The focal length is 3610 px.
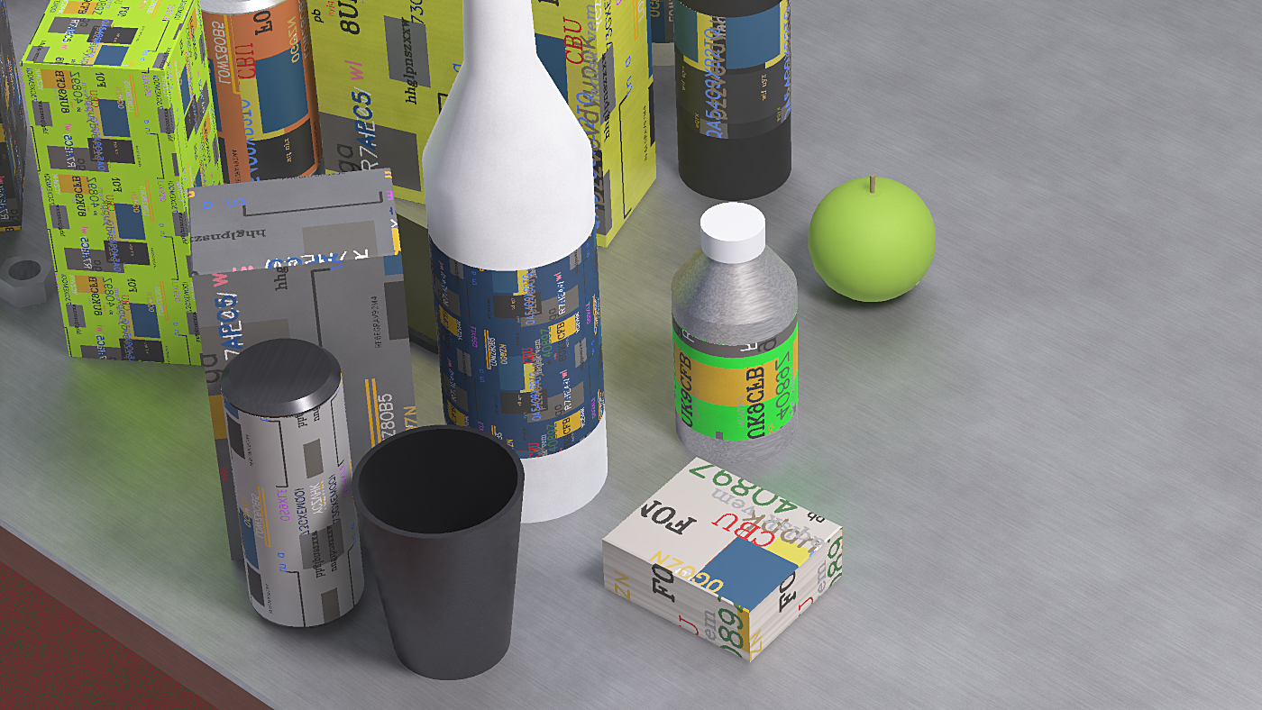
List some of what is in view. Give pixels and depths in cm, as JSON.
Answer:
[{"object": "bottle", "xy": [735, 341], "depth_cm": 167.9}, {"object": "cup", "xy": [447, 573], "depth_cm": 156.6}]

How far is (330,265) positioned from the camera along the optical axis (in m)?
1.584

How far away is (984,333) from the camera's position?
1797mm

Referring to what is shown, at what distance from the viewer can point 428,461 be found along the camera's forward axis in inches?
63.53

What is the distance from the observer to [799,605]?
1.637 m

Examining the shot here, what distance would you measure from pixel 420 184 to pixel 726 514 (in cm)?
32.6

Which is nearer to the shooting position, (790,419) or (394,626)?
(394,626)

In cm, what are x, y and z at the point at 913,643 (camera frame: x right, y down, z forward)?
(12.7, 13.0, 162.6)

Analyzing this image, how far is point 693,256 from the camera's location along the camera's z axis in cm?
168.8

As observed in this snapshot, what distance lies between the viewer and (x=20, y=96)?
1.940 meters

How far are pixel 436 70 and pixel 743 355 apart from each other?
258mm

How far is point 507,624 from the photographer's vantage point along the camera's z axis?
1616mm

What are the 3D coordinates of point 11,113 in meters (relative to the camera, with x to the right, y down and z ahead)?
(-0.324, -0.127, 1.890)

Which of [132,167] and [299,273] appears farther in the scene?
[132,167]

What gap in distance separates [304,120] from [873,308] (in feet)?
1.044

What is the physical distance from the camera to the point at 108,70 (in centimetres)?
169.0

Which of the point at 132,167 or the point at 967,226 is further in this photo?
the point at 967,226

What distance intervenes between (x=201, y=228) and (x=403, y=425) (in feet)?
0.431
